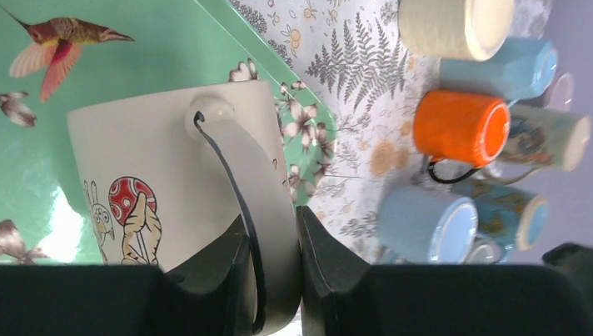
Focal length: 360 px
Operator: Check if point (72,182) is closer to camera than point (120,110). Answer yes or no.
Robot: no
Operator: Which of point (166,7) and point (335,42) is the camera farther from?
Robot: Point (335,42) lies farther out.
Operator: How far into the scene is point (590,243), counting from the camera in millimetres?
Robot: Somewhere near 637 mm.
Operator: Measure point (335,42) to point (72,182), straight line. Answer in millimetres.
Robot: My estimate is 260 mm.
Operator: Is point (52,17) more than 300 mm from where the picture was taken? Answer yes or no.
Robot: no
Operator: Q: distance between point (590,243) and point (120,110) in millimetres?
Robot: Roughly 782 mm.
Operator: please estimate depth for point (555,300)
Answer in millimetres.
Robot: It's about 33 mm away.
